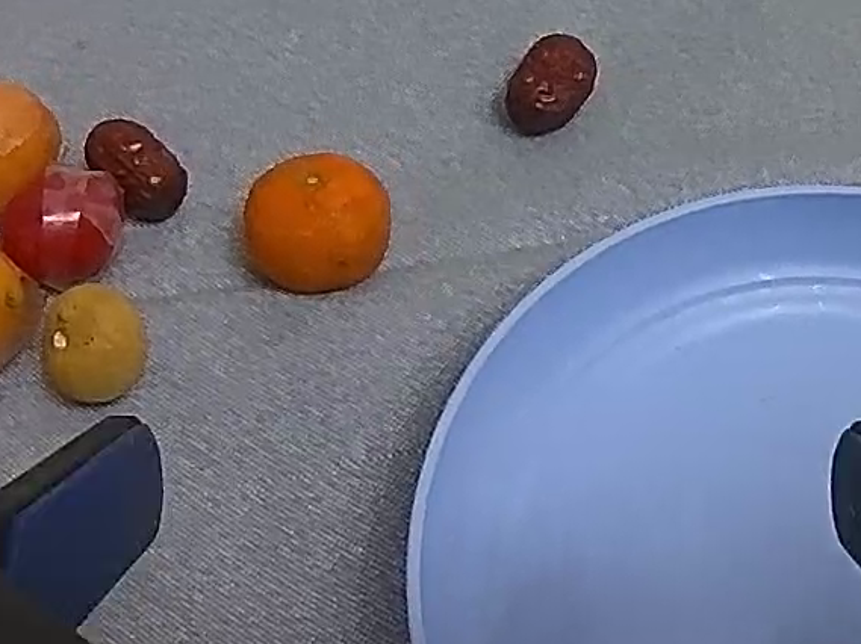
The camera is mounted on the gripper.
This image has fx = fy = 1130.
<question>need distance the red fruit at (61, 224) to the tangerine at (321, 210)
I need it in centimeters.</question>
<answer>6.8</answer>
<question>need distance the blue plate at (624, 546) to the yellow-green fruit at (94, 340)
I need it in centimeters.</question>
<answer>13.1</answer>
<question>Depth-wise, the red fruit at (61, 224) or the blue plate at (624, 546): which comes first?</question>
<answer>blue plate</answer>
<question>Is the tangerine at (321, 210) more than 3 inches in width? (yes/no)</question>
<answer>no</answer>
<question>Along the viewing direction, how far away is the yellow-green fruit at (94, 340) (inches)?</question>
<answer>10.0</answer>
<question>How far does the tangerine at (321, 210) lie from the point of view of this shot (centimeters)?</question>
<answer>27.9</answer>
